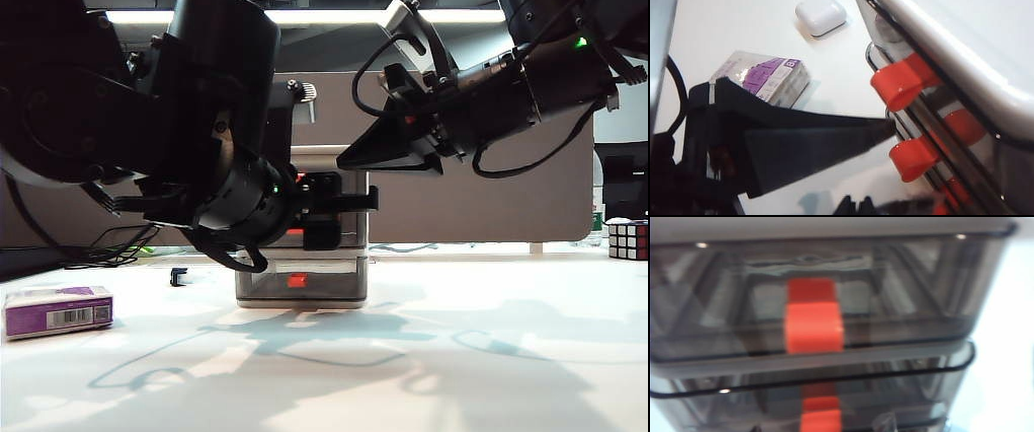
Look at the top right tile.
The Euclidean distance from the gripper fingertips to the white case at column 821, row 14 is 31 centimetres.
